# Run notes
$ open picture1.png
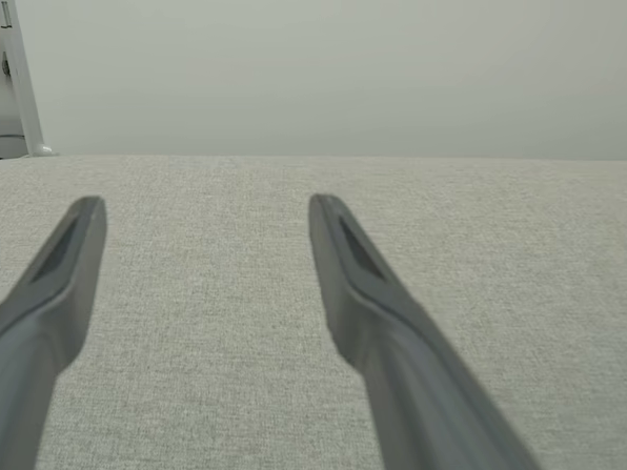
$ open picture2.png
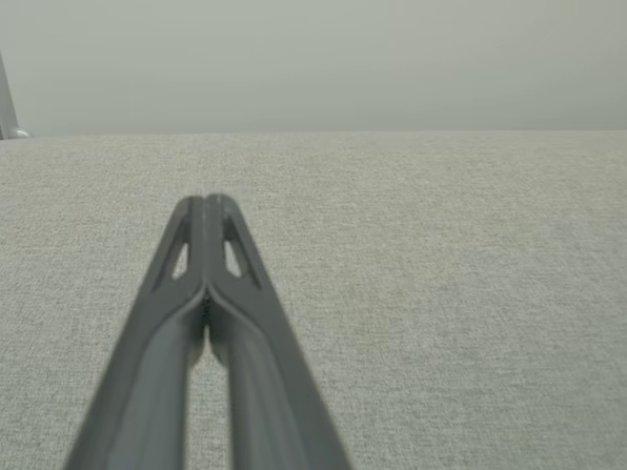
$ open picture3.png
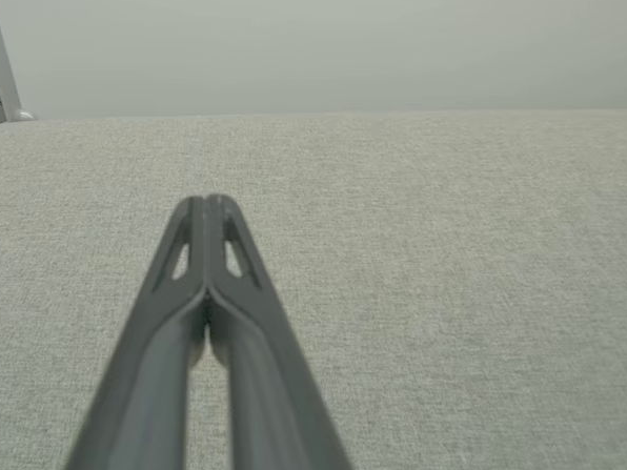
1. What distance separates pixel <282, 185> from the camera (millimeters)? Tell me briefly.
Pixel <282, 185> is at a depth of 361 mm.
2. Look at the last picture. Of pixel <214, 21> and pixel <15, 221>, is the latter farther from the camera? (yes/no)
No.
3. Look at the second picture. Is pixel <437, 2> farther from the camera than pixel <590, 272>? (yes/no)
Yes.
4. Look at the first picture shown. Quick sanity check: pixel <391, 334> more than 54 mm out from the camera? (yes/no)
Yes.
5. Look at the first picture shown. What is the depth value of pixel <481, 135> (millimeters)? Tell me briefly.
Pixel <481, 135> lies at roughly 710 mm from the camera.
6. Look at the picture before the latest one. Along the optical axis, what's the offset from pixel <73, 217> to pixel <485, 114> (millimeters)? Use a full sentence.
Compared with pixel <73, 217>, pixel <485, 114> is farther from the lens by 387 mm.
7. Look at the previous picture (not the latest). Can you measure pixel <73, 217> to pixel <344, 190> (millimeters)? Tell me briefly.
The Euclidean distance from pixel <73, 217> to pixel <344, 190> measures 193 mm.
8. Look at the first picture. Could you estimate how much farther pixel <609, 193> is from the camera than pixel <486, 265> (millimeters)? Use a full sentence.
The depth gap between pixel <486, 265> and the farther pixel <609, 193> is 100 mm.
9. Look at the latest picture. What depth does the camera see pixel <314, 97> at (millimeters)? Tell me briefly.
Judging by eye, pixel <314, 97> is 695 mm from the camera.
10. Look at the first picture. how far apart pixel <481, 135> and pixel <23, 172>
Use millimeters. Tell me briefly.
The distance of pixel <481, 135> from pixel <23, 172> is about 556 mm.
